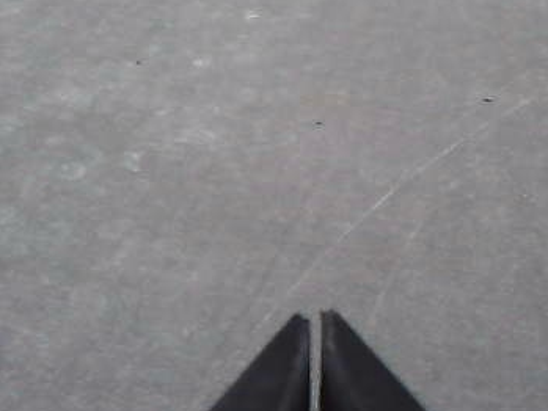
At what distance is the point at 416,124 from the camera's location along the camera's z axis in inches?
16.20

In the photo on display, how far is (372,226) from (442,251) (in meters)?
0.03

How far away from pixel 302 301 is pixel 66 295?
0.09 meters

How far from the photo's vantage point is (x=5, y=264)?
0.31m

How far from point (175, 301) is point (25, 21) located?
0.30 metres

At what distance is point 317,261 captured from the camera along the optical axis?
1.025 ft

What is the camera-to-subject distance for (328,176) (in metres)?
0.36

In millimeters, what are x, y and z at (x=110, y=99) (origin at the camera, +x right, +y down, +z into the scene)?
(-96, -62, 420)

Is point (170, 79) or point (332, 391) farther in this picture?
point (170, 79)

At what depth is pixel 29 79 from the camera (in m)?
0.44

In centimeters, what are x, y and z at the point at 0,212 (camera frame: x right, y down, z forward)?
(-12.4, 0.3, 33.3)

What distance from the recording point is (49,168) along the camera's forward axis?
363 mm

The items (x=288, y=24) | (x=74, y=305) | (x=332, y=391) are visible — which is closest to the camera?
(x=332, y=391)

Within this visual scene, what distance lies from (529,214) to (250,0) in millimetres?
305

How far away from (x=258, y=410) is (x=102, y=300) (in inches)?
8.31

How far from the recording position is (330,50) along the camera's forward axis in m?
0.49

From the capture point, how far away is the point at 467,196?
355mm

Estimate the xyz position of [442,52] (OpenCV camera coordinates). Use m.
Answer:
(0.119, -0.109, 0.493)

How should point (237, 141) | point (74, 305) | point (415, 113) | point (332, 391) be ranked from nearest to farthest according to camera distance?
point (332, 391) < point (74, 305) < point (237, 141) < point (415, 113)

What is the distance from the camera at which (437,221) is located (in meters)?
0.34

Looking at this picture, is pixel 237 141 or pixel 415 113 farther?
pixel 415 113

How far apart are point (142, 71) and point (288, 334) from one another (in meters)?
0.36
